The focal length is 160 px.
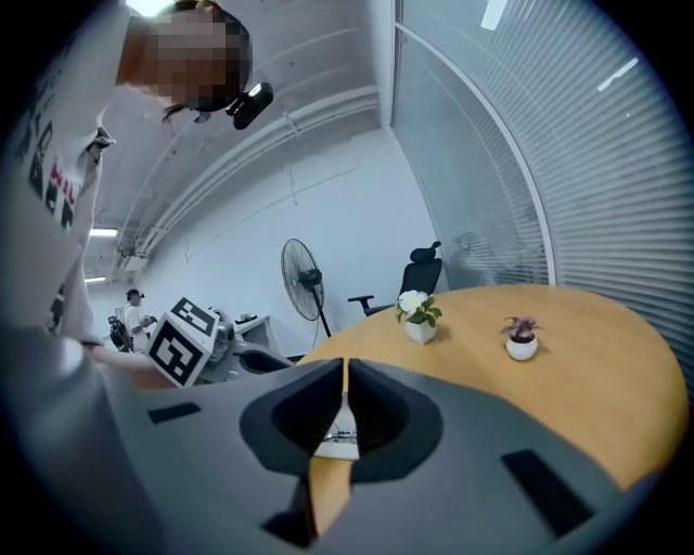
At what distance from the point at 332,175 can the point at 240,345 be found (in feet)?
6.878

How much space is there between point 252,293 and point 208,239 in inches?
50.93

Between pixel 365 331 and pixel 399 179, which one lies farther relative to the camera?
pixel 399 179

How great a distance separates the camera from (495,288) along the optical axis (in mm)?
573

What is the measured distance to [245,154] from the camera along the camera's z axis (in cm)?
151.0

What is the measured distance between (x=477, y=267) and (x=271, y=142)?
2406mm

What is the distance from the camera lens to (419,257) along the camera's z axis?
4.396 feet

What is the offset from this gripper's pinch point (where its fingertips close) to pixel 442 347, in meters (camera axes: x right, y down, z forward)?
(0.252, 0.129, 0.260)

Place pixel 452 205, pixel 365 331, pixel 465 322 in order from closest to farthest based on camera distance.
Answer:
pixel 465 322, pixel 365 331, pixel 452 205

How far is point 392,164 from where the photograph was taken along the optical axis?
65.11 inches

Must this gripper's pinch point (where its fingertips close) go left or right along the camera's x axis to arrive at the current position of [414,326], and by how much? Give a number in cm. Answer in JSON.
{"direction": "right", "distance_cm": 18.9}

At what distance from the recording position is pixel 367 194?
1.742m

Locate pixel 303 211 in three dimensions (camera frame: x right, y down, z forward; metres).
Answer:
(-0.557, -0.809, 1.891)

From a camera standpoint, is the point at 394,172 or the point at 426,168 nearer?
the point at 426,168

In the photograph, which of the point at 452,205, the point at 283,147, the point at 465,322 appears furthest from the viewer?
the point at 283,147

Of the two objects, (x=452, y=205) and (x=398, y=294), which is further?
(x=398, y=294)

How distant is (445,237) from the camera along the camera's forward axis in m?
1.301

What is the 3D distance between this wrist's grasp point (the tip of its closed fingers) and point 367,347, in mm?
443

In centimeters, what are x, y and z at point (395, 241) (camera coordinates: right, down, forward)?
(51.8, -39.6, 172.3)

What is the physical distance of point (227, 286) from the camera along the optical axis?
215.9 centimetres

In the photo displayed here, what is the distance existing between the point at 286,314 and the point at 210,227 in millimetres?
1981

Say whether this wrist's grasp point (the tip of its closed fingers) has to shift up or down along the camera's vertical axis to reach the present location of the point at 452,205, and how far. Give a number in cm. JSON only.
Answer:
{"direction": "up", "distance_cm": 57.5}

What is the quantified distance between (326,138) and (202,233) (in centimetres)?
253.6

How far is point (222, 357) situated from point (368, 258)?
170.6 cm

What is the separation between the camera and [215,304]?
87.69 inches

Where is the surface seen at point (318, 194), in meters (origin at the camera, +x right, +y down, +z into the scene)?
(-0.365, -1.012, 1.846)

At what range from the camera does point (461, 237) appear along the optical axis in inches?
40.91
